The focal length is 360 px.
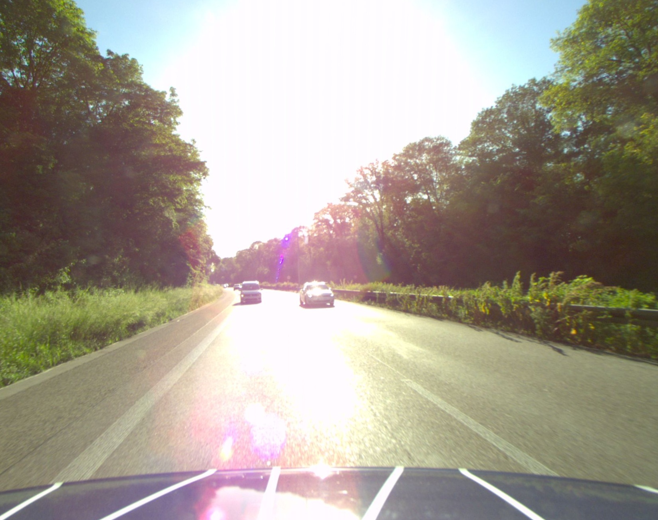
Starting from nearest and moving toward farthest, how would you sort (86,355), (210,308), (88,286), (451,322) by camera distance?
(86,355), (451,322), (88,286), (210,308)

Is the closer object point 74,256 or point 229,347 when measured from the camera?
point 229,347

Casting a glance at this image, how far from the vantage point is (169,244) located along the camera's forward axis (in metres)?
33.1

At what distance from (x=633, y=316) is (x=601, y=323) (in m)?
1.21

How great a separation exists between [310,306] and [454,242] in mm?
24120

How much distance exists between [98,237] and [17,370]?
45.2 ft

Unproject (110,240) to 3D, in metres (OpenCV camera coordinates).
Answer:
(-12.41, -1.12, 19.04)

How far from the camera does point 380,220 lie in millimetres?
78143

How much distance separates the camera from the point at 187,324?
1487 cm

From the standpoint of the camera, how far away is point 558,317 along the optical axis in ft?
29.1

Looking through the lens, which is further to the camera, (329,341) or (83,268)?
(83,268)

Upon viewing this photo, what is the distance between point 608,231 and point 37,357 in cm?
3108

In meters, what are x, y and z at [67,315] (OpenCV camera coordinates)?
(-6.47, 1.34, 8.03)

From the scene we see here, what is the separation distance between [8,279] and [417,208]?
227ft

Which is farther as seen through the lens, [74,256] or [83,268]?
[83,268]

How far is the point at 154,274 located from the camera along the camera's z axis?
28574mm

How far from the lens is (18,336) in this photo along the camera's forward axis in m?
6.22

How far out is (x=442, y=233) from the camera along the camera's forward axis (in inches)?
1960

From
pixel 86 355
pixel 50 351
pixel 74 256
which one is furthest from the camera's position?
pixel 74 256

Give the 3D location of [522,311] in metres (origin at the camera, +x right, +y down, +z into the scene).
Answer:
(4.76, 1.35, 9.94)

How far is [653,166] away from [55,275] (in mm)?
31423

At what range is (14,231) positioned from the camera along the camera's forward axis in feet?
35.8

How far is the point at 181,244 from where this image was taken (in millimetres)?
33604
